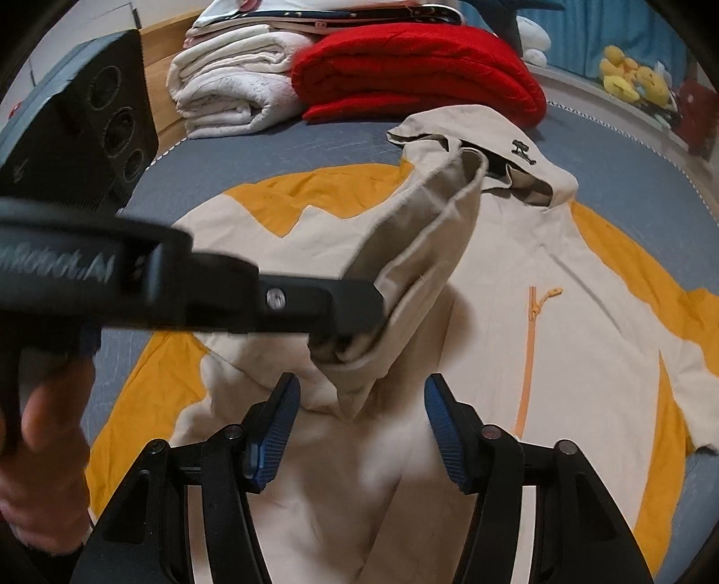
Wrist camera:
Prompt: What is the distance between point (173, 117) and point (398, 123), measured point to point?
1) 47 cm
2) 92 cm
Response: 2)

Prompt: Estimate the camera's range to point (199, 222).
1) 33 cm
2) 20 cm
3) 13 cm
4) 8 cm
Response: 1)

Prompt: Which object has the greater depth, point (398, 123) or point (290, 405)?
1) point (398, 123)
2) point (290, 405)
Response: 1)

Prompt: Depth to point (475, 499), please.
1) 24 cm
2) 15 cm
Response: 2)

